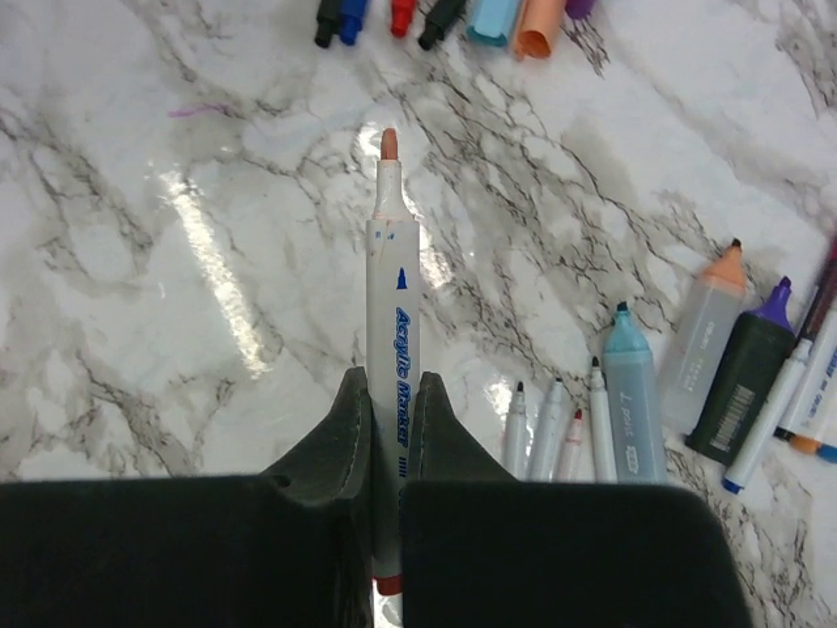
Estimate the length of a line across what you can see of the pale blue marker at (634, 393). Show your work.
Actual size ≈ 2.2 cm
Endpoints: (608, 397), (655, 391)
Size in pixels = sqrt((655 - 608)^2 + (397 - 391)^2) = 47 px
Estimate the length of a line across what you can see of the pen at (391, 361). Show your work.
Actual size ≈ 1.2 cm
Endpoints: (368, 361), (419, 361)
Size in pixels = 419 - 368 = 51 px
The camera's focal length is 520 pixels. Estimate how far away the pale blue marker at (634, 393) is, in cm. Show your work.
Distance = focal length * actual size / size in pixels = 520 * 2.2 / 47 = 24.3 cm
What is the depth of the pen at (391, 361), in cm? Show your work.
Distance = focal length * actual size / size in pixels = 520 * 1.2 / 51 = 12.2 cm
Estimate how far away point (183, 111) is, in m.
0.28
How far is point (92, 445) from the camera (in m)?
0.26
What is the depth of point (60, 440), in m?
0.26
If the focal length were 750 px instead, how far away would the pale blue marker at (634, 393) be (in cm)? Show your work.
Distance = focal length * actual size / size in pixels = 750 * 2.2 / 47 = 35.1 cm
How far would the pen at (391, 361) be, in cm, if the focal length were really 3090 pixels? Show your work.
Distance = focal length * actual size / size in pixels = 3090 * 1.2 / 51 = 72.7 cm
